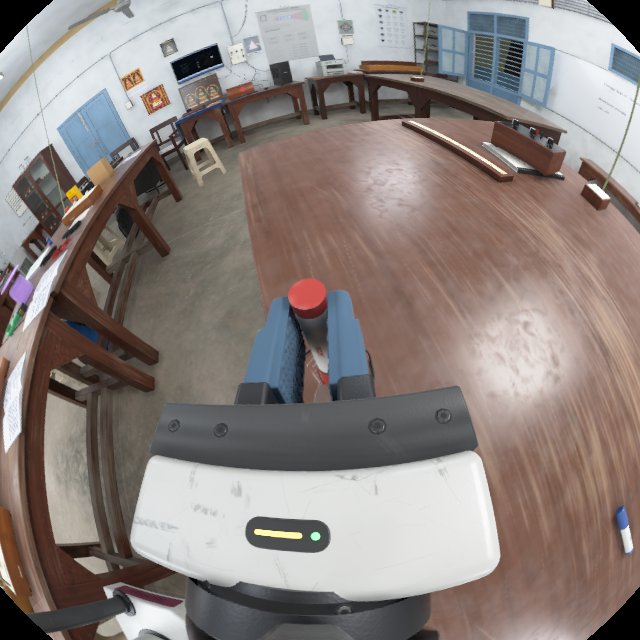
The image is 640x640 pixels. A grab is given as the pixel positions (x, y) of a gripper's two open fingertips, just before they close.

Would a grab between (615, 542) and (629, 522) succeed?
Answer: Yes

